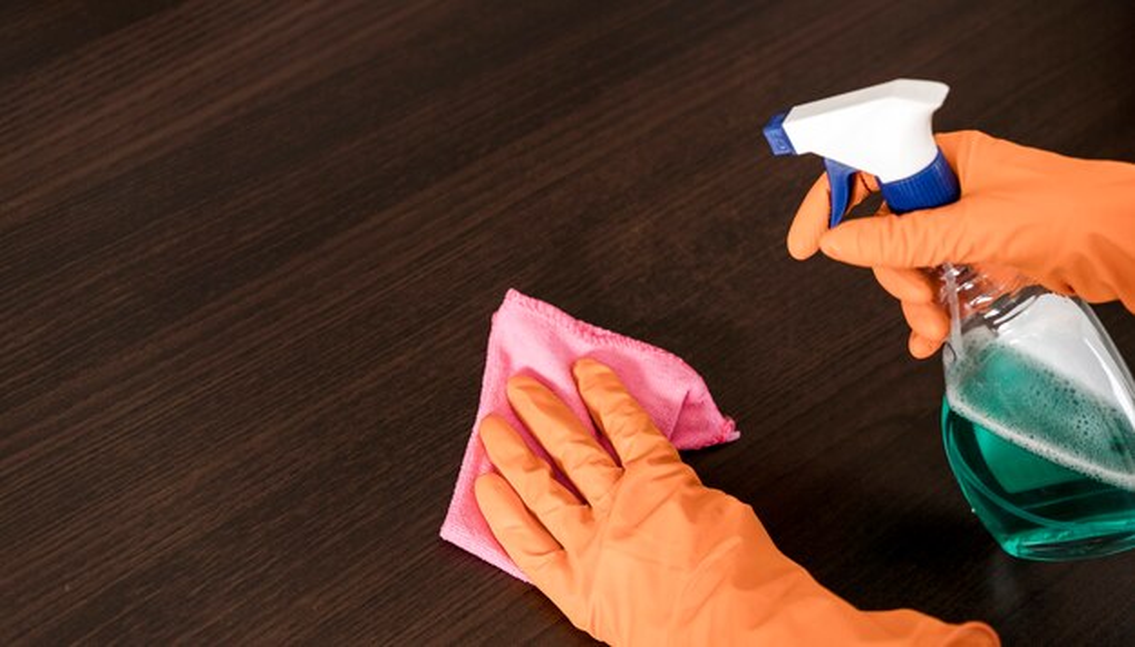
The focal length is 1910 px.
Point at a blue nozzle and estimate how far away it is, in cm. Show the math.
Location: (923, 187)
Edge pixels: (885, 200), (956, 176)
Apparent span = √((956 - 885)² + (200 - 176)²) = 75 px
Actual span ≈ 3.5 cm
Depth = focal length × actual span / apparent span = 1910 × 3.5 / 75 = 89.1 cm
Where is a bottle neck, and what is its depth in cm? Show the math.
Location: (987, 294)
Edge pixels: (943, 289), (1043, 292)
Apparent span = √((1043 - 943)² + (292 - 289)²) = 100 px
Actual span ≈ 5.1 cm
Depth = focal length × actual span / apparent span = 1910 × 5.1 / 100 = 97.4 cm
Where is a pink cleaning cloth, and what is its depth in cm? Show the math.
Location: (550, 363)
Edge pixels: (466, 450), (673, 356)
Apparent span = √((673 - 466)² + (450 - 356)²) = 227 px
Actual span ≈ 12.3 cm
Depth = focal length × actual span / apparent span = 1910 × 12.3 / 227 = 103.5 cm
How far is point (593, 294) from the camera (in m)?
1.074
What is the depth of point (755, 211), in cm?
110.5
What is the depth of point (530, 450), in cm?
101.0
